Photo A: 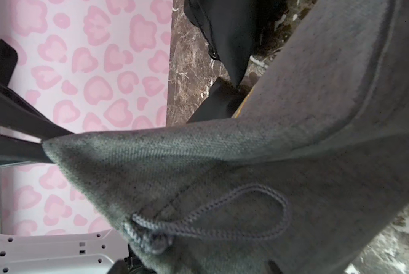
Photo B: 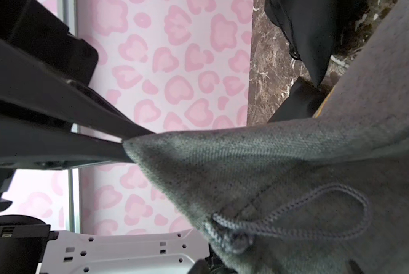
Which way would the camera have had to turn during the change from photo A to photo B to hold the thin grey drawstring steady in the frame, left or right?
right

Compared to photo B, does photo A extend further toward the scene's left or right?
right

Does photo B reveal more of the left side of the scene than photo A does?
yes

